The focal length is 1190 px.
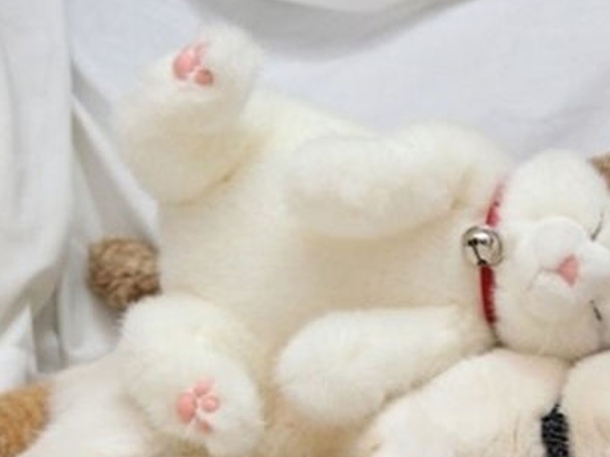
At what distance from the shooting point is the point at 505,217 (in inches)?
39.3

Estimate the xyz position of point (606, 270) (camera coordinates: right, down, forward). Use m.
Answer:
(0.24, 0.03, 0.95)

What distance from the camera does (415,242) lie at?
1025 mm

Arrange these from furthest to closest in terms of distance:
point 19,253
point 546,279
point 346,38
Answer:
point 346,38 → point 19,253 → point 546,279

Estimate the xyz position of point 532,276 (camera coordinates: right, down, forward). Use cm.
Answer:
(19, 4, 96)

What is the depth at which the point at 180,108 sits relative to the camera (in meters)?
1.01

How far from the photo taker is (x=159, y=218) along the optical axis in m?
1.15

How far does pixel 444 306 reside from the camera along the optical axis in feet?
3.36

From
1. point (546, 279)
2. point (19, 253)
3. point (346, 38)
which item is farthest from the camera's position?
point (346, 38)

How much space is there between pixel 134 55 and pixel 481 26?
44 centimetres

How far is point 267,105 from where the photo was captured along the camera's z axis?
1119 mm

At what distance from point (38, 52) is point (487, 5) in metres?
0.55

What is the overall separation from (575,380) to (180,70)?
1.41ft

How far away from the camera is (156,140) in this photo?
1045 millimetres

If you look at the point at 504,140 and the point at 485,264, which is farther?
the point at 504,140

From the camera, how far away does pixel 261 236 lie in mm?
1045

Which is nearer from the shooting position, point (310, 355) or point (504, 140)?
point (310, 355)

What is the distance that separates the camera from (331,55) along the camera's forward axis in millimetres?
1524

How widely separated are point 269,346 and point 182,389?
11 cm

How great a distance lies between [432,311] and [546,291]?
11 centimetres

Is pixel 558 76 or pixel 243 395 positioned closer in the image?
pixel 243 395

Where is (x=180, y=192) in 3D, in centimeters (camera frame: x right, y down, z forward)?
(-11, -3, 107)

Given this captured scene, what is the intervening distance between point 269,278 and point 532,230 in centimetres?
23
